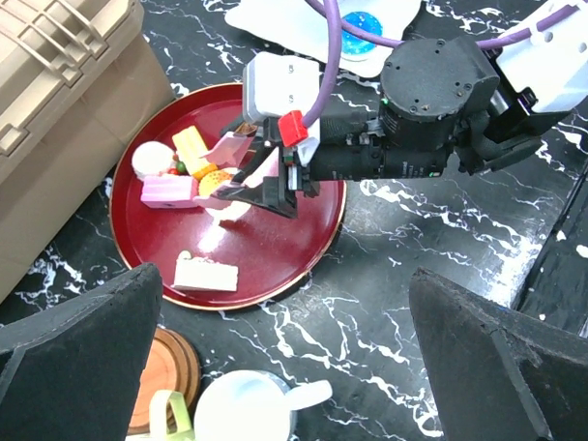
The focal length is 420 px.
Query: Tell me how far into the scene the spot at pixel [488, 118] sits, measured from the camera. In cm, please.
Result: 29.9cm.
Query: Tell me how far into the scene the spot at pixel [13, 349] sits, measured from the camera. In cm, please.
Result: 7.2cm.
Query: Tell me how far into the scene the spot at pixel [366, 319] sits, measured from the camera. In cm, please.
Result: 47.2cm.
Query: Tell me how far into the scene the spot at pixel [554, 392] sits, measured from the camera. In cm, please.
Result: 6.8cm.
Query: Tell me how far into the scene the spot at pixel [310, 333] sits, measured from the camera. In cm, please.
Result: 47.5cm.
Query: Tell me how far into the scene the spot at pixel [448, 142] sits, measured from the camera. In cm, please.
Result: 30.9cm.
